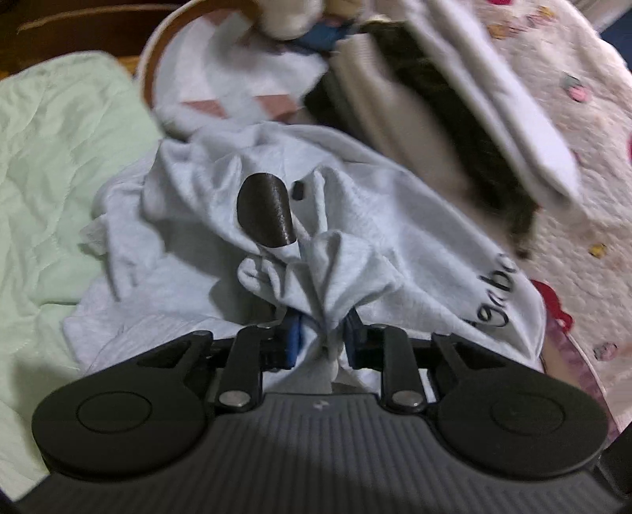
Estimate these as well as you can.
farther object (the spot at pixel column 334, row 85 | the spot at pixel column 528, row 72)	The spot at pixel column 528, row 72
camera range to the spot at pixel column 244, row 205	14.8 centimeters
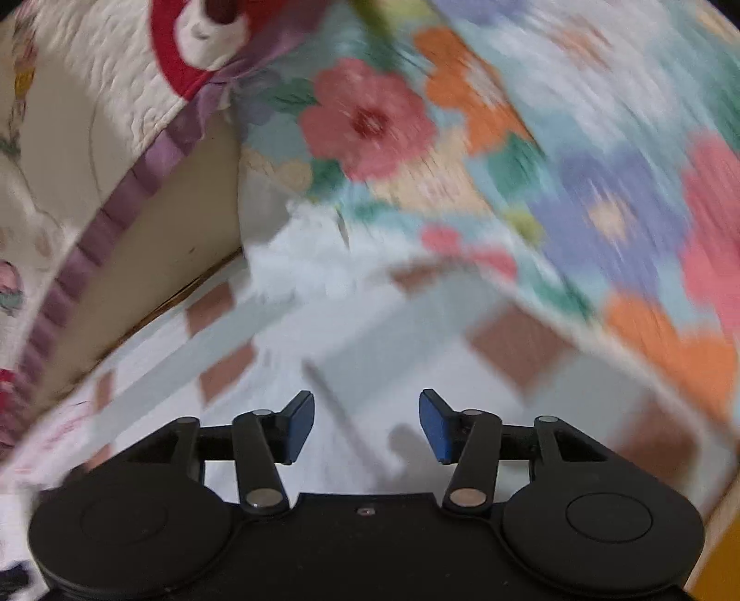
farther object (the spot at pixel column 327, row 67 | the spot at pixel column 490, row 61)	The spot at pixel column 327, row 67
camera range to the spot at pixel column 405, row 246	31.4 centimeters
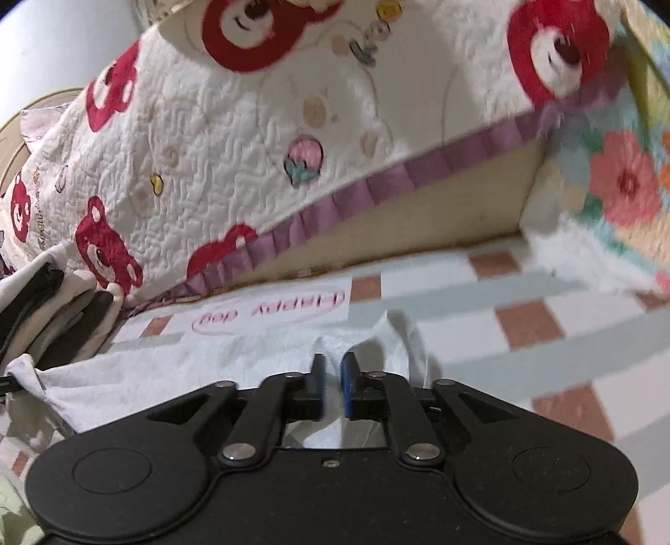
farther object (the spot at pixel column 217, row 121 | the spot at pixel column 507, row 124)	The spot at pixel column 217, row 121
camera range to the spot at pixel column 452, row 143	37.2 centimeters
